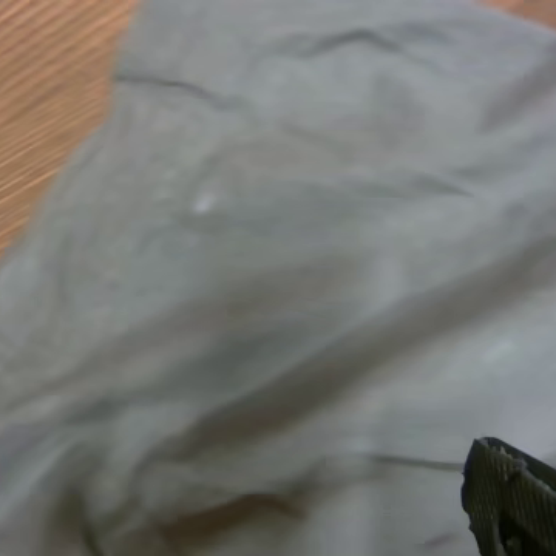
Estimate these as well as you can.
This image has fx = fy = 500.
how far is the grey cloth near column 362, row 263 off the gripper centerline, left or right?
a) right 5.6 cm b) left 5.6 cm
a
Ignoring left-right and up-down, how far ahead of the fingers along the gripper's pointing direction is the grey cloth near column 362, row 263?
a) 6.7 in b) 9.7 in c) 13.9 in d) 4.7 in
d
